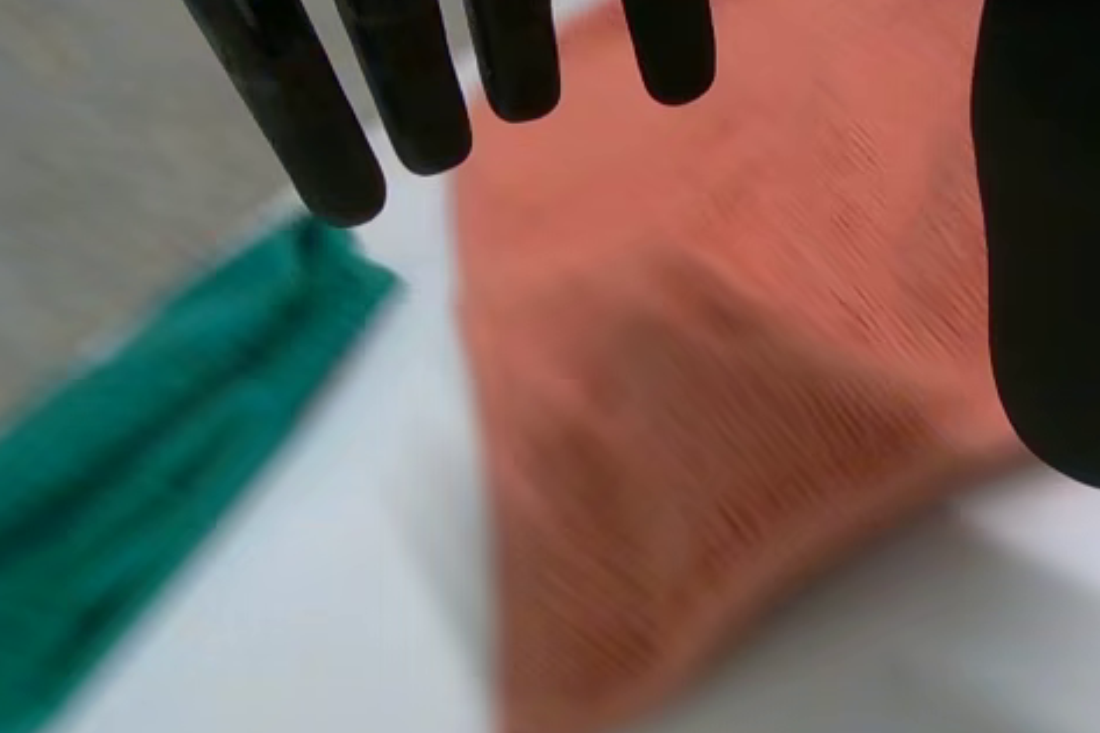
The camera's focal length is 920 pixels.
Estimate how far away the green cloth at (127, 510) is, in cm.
27.1
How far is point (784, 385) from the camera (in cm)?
20.0
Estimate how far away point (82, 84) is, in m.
0.54
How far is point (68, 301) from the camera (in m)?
0.56
